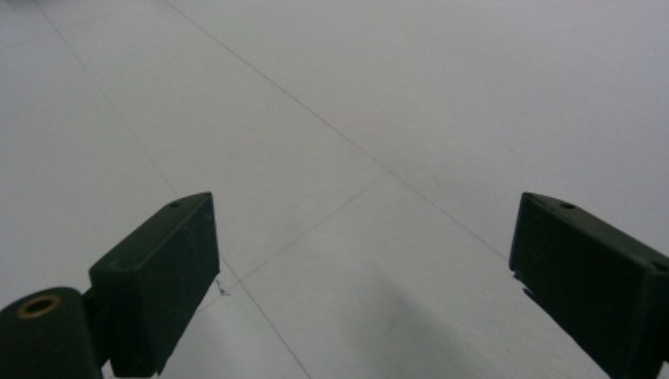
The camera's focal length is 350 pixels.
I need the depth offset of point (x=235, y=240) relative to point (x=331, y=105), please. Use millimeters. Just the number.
-56
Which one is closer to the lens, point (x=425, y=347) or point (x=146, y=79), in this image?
point (x=425, y=347)
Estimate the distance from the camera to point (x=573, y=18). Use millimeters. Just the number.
271
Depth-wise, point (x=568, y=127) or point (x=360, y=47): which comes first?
point (x=568, y=127)
